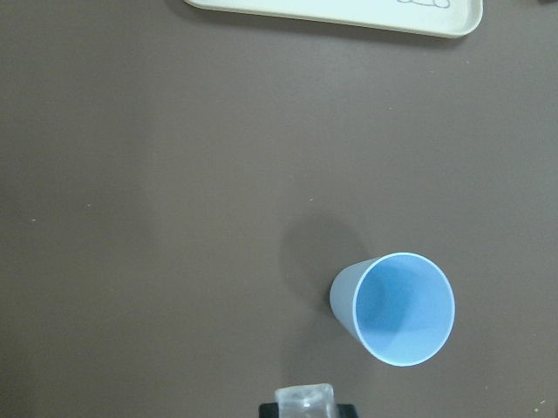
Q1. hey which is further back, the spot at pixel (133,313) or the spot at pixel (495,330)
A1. Probably the spot at pixel (495,330).

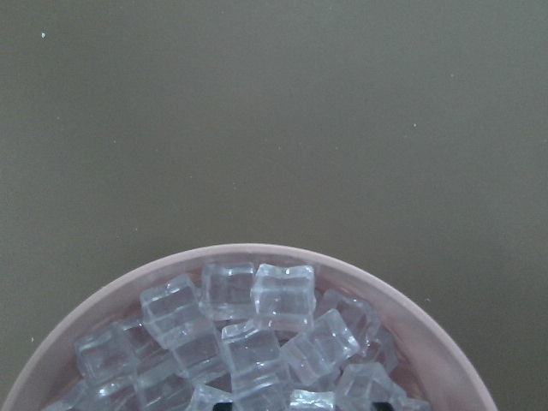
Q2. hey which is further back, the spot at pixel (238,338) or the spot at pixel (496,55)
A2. Probably the spot at pixel (496,55).

